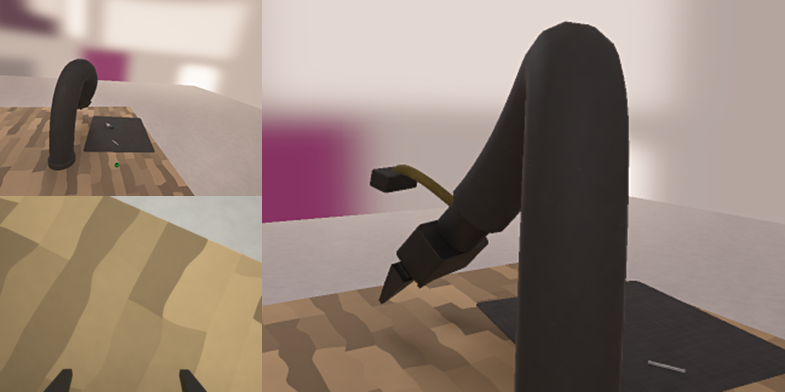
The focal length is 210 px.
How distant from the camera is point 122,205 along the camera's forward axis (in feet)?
0.69

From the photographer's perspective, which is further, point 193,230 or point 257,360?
point 193,230

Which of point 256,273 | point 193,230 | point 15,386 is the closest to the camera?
point 15,386

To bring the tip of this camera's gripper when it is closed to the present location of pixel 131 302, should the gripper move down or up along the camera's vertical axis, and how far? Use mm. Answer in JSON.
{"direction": "up", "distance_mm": 44}

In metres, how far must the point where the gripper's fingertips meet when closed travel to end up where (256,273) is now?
0.15

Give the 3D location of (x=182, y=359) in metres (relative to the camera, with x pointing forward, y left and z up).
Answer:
(0.171, -0.041, -0.053)

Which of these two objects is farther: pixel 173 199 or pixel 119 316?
pixel 173 199

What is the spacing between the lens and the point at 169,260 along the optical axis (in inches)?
7.64

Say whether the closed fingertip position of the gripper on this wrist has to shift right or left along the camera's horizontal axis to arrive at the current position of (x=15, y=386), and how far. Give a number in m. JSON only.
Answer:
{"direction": "left", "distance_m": 0.085}

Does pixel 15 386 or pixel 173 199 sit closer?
pixel 15 386

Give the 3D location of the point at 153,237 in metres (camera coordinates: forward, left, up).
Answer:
(0.200, -0.021, 0.053)

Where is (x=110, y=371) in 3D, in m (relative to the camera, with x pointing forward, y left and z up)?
(0.167, 0.016, -0.061)

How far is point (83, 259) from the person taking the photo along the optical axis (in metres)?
0.19

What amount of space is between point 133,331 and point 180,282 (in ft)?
0.20

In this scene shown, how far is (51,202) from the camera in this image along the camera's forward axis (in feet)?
0.68

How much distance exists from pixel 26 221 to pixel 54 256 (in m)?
0.05

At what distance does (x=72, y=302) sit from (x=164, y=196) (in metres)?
1.00

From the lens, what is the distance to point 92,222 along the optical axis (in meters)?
0.20

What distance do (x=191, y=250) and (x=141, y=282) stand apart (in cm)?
5.7

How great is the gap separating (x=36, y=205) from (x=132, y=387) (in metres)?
0.19

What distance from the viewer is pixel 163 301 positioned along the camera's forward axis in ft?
0.60

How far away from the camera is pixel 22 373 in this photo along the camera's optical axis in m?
0.17

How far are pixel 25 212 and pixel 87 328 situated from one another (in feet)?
0.43

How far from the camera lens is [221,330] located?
0.18m

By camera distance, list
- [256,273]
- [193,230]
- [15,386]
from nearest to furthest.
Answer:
[15,386] → [256,273] → [193,230]

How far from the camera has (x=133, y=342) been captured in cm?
17.3

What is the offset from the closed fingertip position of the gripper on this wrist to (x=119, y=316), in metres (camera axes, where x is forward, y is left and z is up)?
(0.041, 0.007, 0.032)
